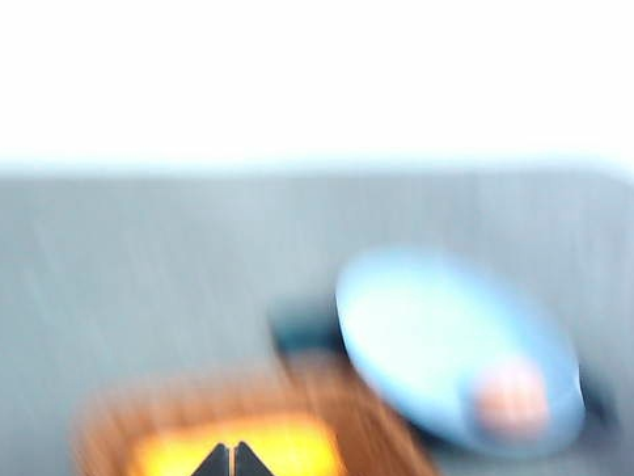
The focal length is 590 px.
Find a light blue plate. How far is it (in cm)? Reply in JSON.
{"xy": [425, 321], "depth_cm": 56.3}
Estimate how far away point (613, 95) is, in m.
0.974
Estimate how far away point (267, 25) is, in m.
0.719
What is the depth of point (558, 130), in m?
0.988
